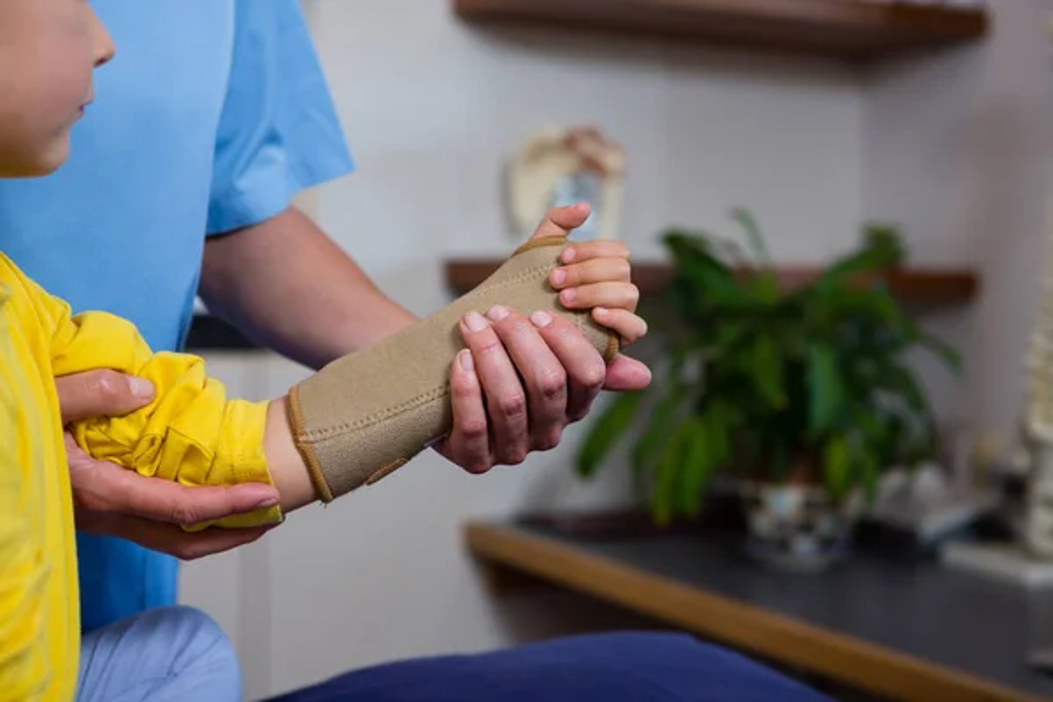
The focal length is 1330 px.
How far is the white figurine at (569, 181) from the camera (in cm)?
204.7
